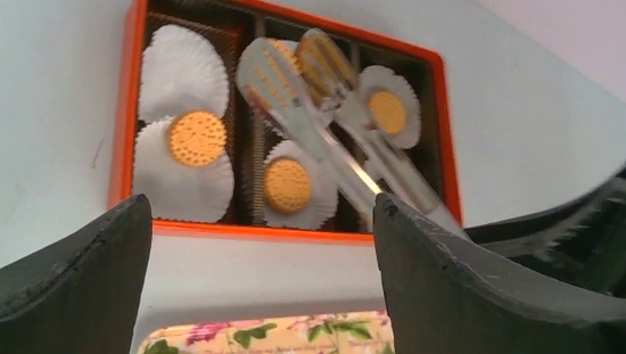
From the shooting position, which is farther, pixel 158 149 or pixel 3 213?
pixel 158 149

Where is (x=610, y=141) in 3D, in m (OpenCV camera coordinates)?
(0.451, -0.055, 0.784)

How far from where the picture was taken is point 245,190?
400 mm

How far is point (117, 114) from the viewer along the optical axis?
0.374 metres

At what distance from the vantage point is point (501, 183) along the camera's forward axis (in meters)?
0.622

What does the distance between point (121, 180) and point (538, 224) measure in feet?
0.843

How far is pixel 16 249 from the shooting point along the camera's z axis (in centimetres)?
32.5

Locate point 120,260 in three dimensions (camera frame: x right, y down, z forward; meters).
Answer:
(-0.046, 0.020, 0.114)

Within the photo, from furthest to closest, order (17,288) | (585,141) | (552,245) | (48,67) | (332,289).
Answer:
(585,141), (332,289), (48,67), (552,245), (17,288)

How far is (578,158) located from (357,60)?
421 mm

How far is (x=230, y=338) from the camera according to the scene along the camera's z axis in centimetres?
39.4

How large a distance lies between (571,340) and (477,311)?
24mm

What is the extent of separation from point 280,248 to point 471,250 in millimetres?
346

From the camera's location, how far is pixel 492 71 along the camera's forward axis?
0.662 m

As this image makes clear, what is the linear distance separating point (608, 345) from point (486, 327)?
0.026 metres

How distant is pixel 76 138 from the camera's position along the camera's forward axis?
14.21 inches

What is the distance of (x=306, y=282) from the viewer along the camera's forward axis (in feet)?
1.468

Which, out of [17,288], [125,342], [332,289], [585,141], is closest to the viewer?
[17,288]

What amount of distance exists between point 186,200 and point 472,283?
32.9 cm

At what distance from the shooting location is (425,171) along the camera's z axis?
20.65 inches

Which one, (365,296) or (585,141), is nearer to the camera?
(365,296)

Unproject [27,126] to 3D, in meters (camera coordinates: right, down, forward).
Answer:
(-0.212, -0.037, 0.343)

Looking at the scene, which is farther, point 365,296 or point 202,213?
point 365,296
